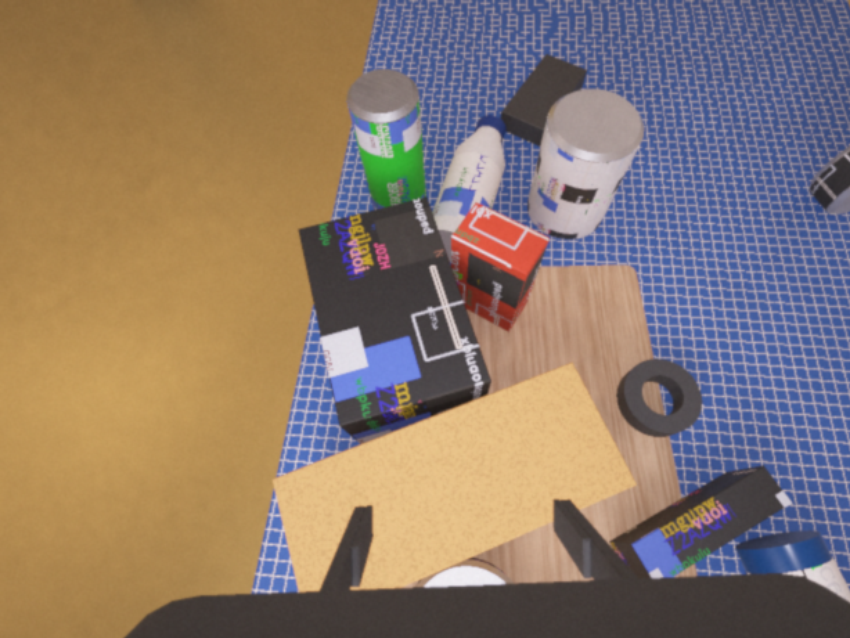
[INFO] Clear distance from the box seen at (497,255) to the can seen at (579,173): 7.2 cm
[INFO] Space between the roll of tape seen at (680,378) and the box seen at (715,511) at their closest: 4.1 cm
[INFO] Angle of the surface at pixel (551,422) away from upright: 90°
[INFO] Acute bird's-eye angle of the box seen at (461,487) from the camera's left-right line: 20°
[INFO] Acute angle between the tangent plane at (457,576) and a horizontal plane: 0°
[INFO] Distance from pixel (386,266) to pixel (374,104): 11.7 cm
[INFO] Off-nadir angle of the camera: 24°
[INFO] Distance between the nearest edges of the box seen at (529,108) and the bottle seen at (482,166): 2.3 cm
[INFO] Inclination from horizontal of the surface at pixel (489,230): 0°
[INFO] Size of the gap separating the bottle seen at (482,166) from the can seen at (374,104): 1.3 cm
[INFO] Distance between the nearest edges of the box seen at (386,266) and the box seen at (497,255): 0.5 cm
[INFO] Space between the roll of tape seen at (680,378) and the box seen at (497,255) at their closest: 10.0 cm
